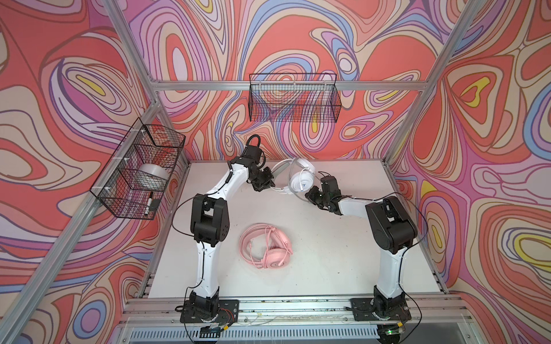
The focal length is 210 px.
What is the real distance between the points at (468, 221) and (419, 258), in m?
0.244
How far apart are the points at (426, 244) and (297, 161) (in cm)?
70.5
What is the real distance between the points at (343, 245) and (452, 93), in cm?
74.6
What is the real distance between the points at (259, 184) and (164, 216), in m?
0.537
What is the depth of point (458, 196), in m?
0.780
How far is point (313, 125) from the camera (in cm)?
112.2
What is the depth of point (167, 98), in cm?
97.6
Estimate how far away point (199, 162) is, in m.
1.270
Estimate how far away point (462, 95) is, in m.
0.776
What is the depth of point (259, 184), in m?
0.855
